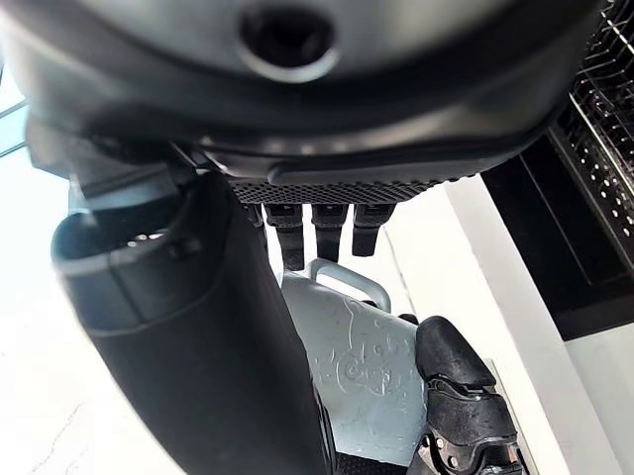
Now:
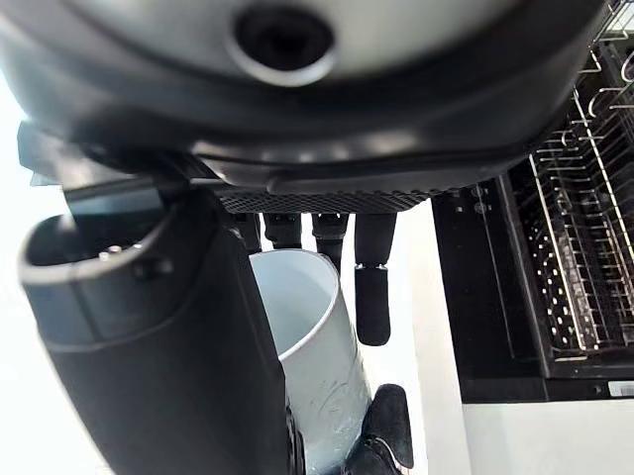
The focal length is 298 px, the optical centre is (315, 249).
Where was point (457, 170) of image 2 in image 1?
on the gripper
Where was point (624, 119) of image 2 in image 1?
out of view
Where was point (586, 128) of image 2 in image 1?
[614, 29]
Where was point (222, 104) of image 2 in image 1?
on the gripper
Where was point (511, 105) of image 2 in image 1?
on the gripper
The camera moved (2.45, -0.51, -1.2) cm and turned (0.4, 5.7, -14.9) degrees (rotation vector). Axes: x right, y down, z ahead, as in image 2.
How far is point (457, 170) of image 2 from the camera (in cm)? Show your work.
Same point in image 1: it moves with the camera, so can't triangulate
Estimated depth ≈ 6.1 cm
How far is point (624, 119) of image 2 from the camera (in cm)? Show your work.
Same point in image 1: out of view, so can't triangulate
Estimated depth ≈ 48.0 cm
